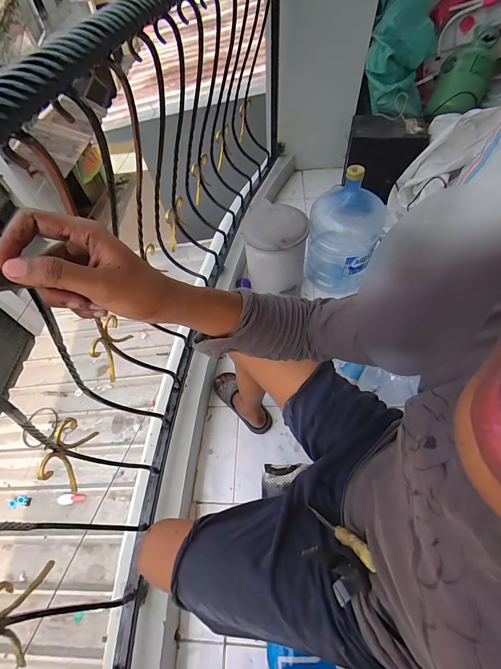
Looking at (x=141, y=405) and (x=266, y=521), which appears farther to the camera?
(x=141, y=405)

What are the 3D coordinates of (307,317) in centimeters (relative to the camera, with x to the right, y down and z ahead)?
(8.0, -2.5, 42.2)

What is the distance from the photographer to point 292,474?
0.653 m

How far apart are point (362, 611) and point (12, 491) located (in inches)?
99.76

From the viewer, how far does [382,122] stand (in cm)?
142.7

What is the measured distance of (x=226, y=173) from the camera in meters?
1.476

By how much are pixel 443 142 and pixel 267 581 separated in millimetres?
1767

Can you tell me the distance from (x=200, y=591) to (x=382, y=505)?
32.2cm

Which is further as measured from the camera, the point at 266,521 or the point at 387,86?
the point at 387,86

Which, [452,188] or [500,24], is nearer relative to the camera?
[452,188]

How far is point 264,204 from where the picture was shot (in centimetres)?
113.6

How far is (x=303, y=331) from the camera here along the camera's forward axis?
0.423 m

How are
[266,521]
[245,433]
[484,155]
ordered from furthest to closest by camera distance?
[484,155], [245,433], [266,521]

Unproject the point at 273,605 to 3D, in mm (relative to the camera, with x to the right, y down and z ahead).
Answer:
(34, 397, 454)

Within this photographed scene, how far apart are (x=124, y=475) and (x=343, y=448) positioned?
6.405 feet

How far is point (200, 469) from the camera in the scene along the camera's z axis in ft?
3.205

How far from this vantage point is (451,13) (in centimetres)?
155.3

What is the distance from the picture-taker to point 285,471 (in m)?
0.668

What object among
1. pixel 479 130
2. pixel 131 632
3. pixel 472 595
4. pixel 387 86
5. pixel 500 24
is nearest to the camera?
pixel 472 595

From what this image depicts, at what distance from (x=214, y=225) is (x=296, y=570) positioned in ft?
4.147

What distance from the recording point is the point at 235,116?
4.587ft

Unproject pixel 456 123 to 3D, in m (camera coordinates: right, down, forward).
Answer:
(0.923, -0.946, 1.326)

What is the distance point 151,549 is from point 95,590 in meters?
1.672
